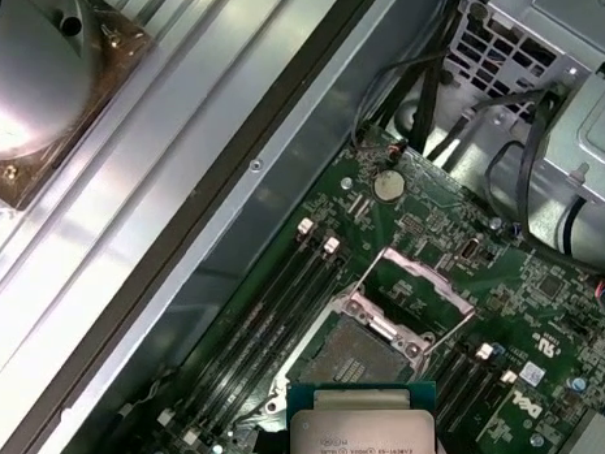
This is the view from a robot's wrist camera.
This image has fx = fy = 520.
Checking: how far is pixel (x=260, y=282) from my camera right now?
I'd estimate 0.337 m.
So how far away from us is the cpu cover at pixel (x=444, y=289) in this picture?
Its depth is about 0.324 m.
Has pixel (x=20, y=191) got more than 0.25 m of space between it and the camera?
Yes
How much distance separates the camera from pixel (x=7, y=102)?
I'd say 0.334 m.
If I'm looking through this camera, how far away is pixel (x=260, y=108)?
About 0.197 m from the camera.
